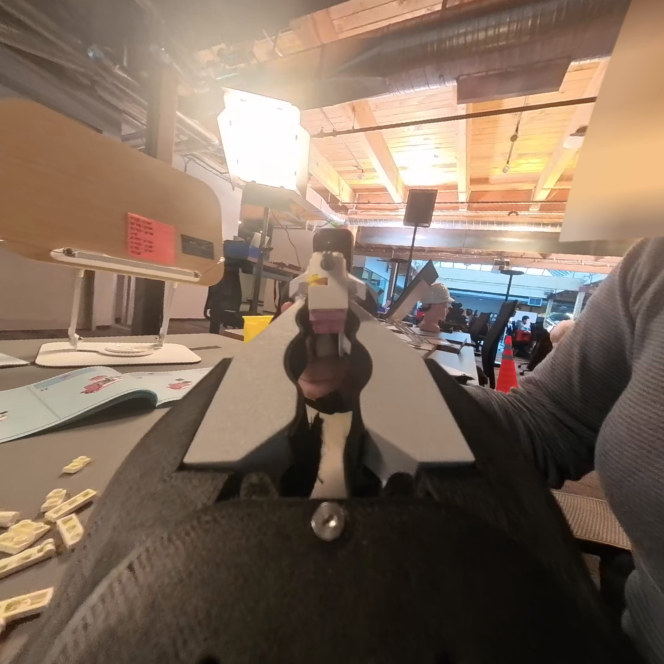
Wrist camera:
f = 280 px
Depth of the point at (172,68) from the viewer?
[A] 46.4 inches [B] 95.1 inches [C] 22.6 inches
B
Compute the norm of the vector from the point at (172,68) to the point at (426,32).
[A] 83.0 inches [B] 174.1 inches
A
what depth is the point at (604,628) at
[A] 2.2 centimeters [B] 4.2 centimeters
B
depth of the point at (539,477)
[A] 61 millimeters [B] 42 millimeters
A
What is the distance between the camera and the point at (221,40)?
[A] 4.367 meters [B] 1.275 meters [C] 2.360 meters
C
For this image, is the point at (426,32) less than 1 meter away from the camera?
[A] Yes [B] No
B
